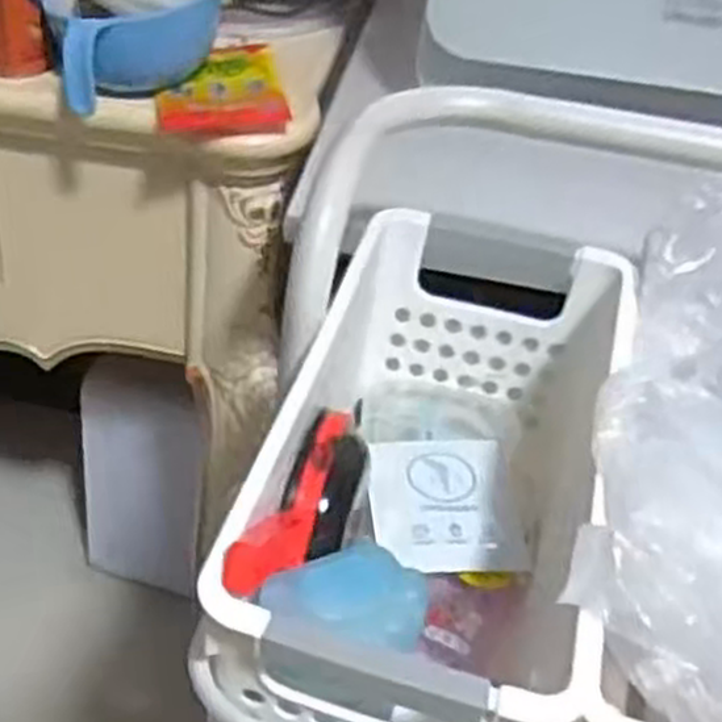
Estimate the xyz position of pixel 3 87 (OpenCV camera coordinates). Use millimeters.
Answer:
(-255, -193, 732)

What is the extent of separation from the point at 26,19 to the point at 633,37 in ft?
1.292

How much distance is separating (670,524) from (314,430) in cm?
14.1

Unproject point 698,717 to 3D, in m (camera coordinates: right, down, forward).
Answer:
(0.110, 0.118, 0.345)

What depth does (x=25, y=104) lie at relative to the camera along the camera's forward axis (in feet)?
2.399

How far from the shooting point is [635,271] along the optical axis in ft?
1.692

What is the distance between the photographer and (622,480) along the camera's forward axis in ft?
1.293

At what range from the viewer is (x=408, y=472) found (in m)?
0.514

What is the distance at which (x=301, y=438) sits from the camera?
0.418m

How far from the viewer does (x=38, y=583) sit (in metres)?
1.275

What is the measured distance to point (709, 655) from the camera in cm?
33.9

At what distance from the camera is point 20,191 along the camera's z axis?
0.800m

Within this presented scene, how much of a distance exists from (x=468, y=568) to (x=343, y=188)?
0.178 m

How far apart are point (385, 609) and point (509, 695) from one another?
74 millimetres

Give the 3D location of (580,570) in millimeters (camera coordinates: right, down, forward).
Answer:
(71, 69, 344)

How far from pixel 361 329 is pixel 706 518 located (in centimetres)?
23.7

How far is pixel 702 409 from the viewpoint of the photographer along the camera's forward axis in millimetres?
415
